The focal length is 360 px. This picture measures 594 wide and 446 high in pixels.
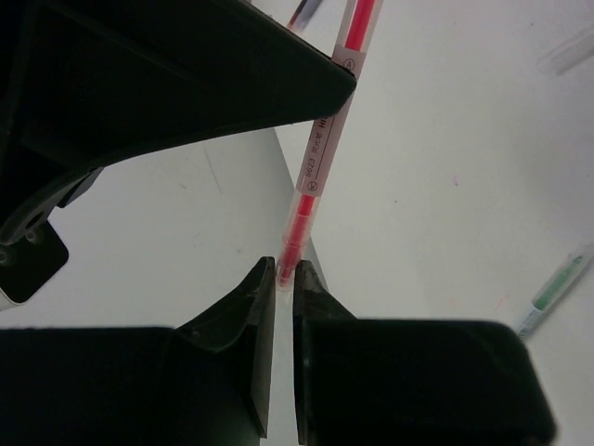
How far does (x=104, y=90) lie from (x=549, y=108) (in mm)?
207

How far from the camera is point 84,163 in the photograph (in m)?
0.107

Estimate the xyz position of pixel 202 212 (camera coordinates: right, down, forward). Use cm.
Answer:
(-19.7, -3.2, 73.9)

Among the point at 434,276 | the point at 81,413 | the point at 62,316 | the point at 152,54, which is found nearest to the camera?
the point at 81,413

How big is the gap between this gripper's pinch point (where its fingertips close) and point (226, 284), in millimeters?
585

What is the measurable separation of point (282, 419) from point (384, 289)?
15.20 inches

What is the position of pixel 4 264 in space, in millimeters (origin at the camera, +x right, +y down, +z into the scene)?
(-121, 15, 147)

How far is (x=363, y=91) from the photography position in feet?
1.203

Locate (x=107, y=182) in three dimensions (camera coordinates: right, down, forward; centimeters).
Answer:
(-38.4, -9.1, 71.9)

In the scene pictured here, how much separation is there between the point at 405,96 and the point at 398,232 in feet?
0.443

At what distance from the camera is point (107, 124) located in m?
0.108

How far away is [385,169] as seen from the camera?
0.365 meters

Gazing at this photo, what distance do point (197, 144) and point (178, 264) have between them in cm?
26.0

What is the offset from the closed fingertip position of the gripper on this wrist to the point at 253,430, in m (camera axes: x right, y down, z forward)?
(-0.005, 0.030, -0.067)

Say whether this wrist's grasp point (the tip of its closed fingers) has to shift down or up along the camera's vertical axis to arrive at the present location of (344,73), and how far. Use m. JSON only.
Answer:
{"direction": "up", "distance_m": 0.061}

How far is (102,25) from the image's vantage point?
0.091 meters

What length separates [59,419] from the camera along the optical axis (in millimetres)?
30

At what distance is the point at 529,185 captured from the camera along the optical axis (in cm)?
21.2

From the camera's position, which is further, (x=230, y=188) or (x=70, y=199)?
(x=230, y=188)

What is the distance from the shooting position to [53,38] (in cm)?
9.2

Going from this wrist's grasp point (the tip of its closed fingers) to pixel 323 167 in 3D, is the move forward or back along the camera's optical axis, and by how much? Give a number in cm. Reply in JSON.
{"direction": "back", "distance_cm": 2.5}

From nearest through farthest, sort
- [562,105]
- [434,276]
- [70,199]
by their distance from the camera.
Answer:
[70,199]
[562,105]
[434,276]

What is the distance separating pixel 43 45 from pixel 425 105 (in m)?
0.256

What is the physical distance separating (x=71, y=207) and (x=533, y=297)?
75.3cm

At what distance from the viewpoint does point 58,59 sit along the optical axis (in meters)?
0.097

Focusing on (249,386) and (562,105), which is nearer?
(249,386)

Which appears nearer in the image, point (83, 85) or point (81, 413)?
point (81, 413)
